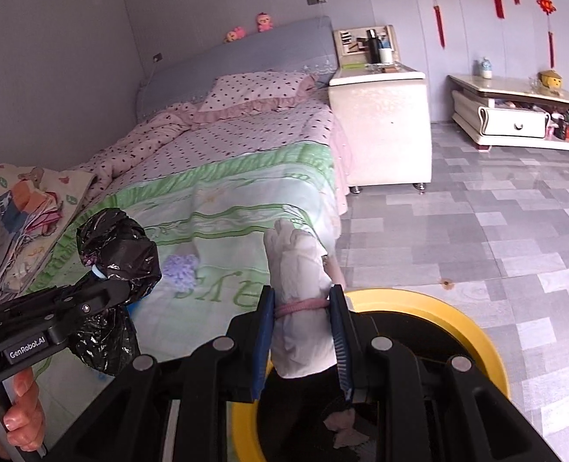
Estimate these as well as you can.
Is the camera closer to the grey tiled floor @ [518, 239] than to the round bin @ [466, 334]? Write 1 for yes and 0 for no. 0
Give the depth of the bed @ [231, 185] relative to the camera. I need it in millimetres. 697 millimeters
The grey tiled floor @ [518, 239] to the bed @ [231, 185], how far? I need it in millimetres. 1142 millimeters
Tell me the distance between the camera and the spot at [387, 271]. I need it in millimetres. 921 millimeters
